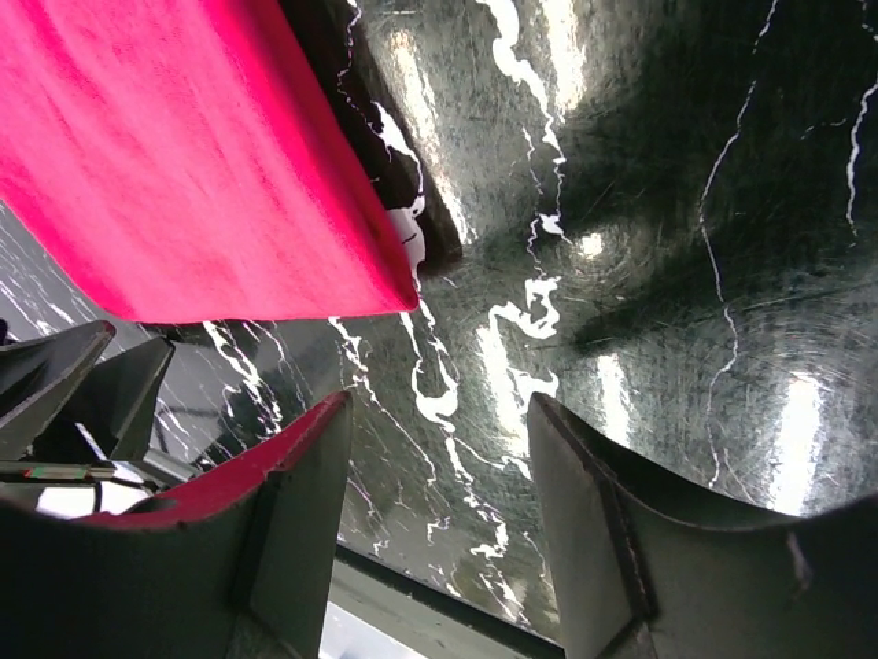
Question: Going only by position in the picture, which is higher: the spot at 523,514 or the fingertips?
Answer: the fingertips

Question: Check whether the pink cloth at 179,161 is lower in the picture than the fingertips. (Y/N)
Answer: N

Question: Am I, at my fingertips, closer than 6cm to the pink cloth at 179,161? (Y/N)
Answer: N

